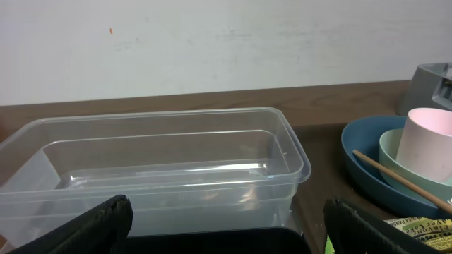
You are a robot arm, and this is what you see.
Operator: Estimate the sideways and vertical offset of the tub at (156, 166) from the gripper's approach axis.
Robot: left: 10.7 cm, then down: 13.3 cm
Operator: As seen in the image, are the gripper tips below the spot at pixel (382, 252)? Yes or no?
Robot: no
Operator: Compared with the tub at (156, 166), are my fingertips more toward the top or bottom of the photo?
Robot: bottom
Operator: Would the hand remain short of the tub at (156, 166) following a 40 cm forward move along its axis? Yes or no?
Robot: no
